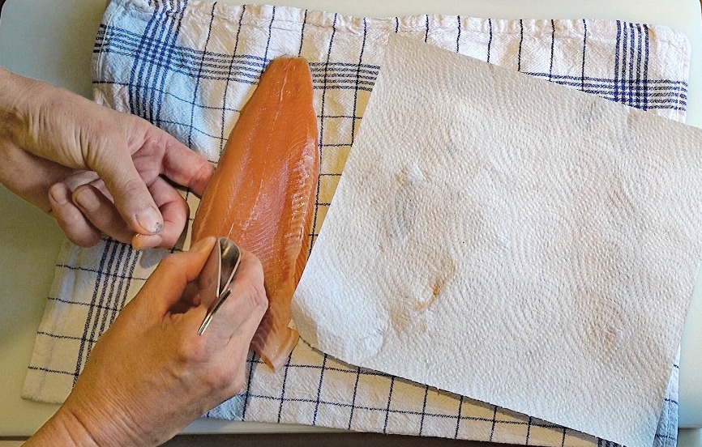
Could you estimate how far the metal tweezers is from the camera (centimeters)? Tell me briefly. 57 cm.
Please report the distance between the lens and the salmon fillet at [269, 193]. Answer in centimeters. Tell me briefly. Somewhere near 69 cm.
dist the salmon fillet at [269, 193] to the metal tweezers at [219, 276] (centimeters)? Tell me briefly. They're about 13 cm apart.
Distance of the surface at [184, 274] from the lens (centimeters)? Tell me briefly. Its depth is about 59 cm.
Please tell me the depth of the surface at [286, 4] as seen from the camera. Answer in centimeters. Tell me briefly. Depth: 75 cm.
Find the distance between the surface at [438, 48] and the camera. Answer in centimeters. Tell me briefly. Somewhere near 70 cm.
Tell me how far into the scene the surface at [400, 280] sits, measured from the camera. Answer in centimeters. Tell me briefly. 67 cm.
